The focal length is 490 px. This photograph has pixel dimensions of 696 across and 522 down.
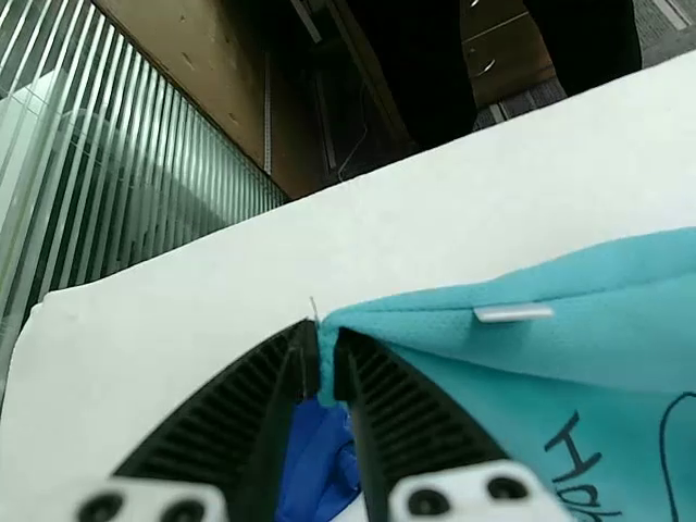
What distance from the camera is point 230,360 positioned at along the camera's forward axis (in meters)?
0.412

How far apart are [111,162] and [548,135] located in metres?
0.658

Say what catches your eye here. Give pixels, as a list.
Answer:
- small white tag [513, 314]

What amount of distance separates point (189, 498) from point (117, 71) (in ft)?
2.979

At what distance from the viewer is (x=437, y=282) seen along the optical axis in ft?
1.213

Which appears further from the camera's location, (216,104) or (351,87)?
(351,87)

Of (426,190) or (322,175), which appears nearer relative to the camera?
(426,190)

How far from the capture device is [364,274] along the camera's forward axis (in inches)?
15.72

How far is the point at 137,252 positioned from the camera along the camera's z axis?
30.70 inches

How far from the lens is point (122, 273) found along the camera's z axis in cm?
52.2

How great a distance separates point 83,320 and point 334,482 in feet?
1.111

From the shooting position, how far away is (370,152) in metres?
1.427

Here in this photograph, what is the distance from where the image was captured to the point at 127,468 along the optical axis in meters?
0.082

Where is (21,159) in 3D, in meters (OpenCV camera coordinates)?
(-0.433, -0.133, 0.652)

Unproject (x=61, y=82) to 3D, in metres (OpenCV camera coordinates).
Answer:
(-0.423, -0.263, 0.727)

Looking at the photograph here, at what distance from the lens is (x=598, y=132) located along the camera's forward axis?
0.375 metres

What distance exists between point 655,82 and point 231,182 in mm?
831

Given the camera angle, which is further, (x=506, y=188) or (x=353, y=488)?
(x=506, y=188)
